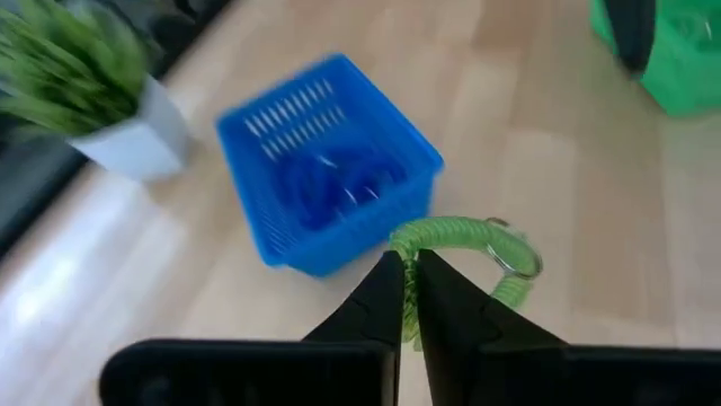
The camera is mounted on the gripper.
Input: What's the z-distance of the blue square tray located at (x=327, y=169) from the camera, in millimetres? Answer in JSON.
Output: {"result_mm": 273}
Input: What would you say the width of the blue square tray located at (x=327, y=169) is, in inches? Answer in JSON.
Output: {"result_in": 4.7}
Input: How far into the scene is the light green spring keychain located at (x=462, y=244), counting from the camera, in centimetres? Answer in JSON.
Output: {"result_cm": 12.4}
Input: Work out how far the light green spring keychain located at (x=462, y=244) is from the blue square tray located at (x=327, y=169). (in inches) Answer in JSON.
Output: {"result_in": 6.5}
